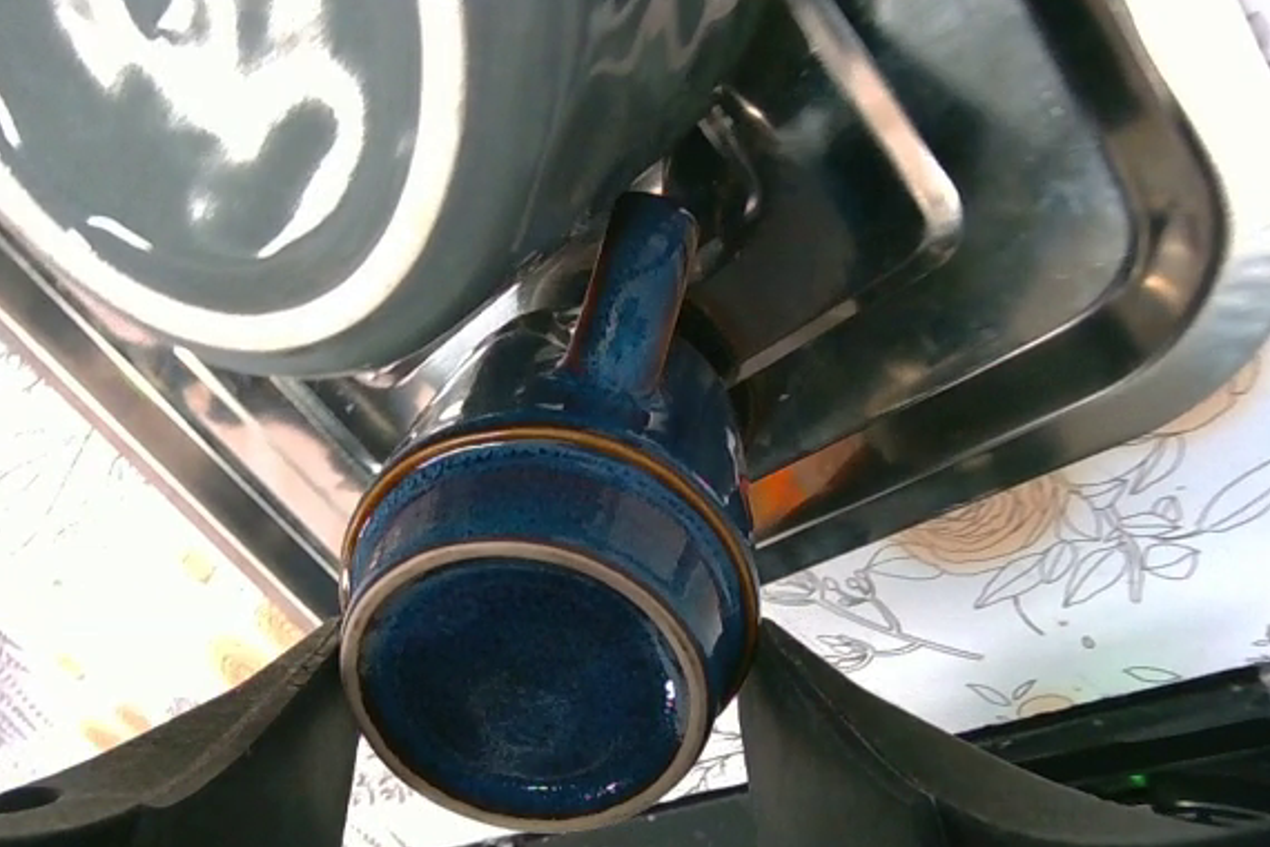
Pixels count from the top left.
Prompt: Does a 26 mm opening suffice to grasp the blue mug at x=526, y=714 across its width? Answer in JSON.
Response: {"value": false}

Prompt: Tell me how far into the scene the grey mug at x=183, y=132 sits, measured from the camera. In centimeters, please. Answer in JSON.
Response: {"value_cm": 8.7}

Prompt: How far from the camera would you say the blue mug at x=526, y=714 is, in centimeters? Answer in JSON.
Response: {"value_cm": 12.0}

